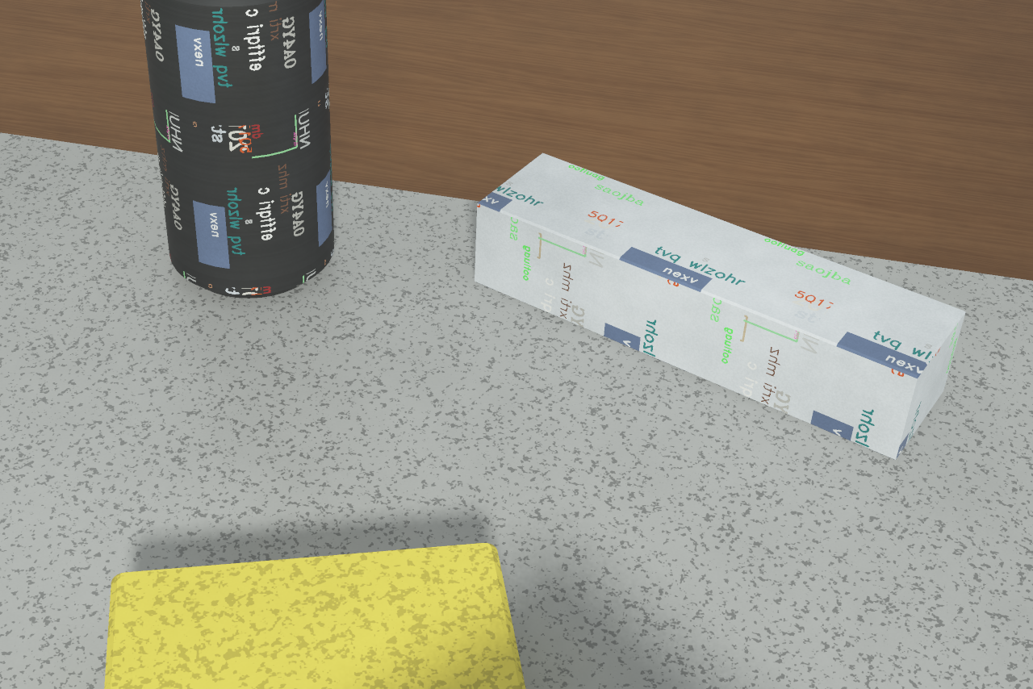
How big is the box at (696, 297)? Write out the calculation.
Physical size ≈ 18.8 cm
Edge pixels: (477, 215), (943, 390)
Size in pixels = √((943 - 477)² + (390 - 215)²) = 498 px
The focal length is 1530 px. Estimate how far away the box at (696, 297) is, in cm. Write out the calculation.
Distance = focal length · physical size / size in pixels = 1530 · 18.8 / 498 = 57.8 cm
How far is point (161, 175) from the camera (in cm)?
58.5
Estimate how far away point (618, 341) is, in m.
0.591
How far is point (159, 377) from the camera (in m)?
0.563
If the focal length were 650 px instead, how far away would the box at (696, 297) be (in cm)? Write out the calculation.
Distance = focal length · physical size / size in pixels = 650 · 18.8 / 498 = 24.5 cm
